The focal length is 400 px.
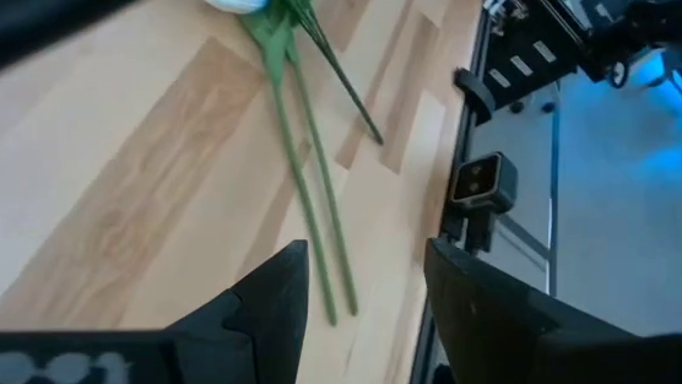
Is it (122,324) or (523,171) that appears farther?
(523,171)

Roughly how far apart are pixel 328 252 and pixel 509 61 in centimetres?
58.3

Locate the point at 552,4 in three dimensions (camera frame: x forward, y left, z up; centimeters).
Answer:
(62.6, -33.5, 29.8)

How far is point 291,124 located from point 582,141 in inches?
114.26

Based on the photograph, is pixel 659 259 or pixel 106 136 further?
pixel 659 259

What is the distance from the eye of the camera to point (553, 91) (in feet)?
8.76

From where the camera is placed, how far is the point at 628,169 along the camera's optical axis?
2969 mm

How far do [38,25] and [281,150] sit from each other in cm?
15.2

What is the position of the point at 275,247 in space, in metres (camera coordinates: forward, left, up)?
(0.251, 0.042, -0.035)

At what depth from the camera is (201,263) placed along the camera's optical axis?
222 mm

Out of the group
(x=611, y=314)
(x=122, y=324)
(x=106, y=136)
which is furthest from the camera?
(x=611, y=314)

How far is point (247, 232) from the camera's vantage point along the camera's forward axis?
243mm

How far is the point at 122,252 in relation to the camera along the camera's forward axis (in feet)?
0.66

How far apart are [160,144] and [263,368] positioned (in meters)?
0.20

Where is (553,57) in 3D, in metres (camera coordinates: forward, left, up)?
(0.659, -0.354, 0.225)

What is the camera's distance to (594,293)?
6.971ft

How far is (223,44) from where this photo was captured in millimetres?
274

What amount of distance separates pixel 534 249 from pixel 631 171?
1.66 meters

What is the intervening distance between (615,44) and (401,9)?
0.43 meters

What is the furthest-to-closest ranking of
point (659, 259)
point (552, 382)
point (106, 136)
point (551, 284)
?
point (659, 259) → point (551, 284) → point (106, 136) → point (552, 382)

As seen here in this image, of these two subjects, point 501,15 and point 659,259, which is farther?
point 659,259

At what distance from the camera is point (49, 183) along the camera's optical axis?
0.19 metres

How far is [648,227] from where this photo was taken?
283.0 cm
